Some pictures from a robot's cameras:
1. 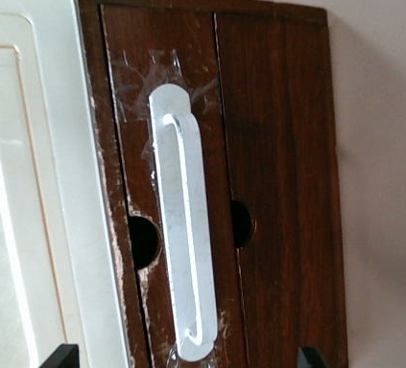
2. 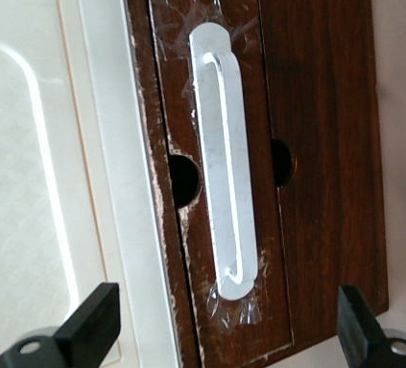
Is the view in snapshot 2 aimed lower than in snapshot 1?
Yes.
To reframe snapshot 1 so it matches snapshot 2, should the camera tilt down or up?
Down.
